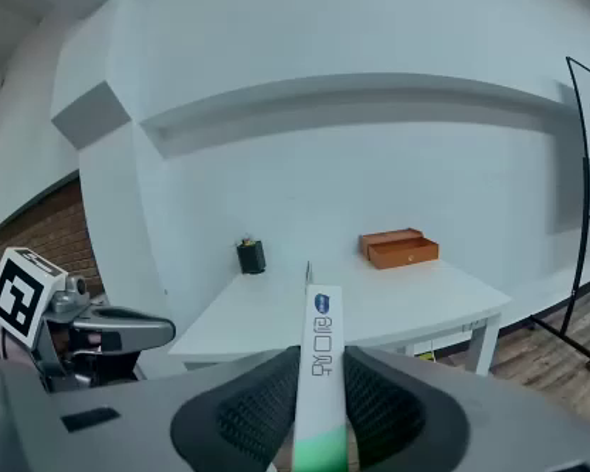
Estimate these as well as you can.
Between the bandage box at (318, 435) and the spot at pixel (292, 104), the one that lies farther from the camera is the spot at pixel (292, 104).
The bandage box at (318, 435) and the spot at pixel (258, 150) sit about 1.016 m from each other.
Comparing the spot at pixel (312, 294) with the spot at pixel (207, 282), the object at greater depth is the spot at pixel (207, 282).
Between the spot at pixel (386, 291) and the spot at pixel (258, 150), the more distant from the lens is the spot at pixel (258, 150).
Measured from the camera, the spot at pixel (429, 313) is 0.417 m away.
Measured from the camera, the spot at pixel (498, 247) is 0.966 m away.
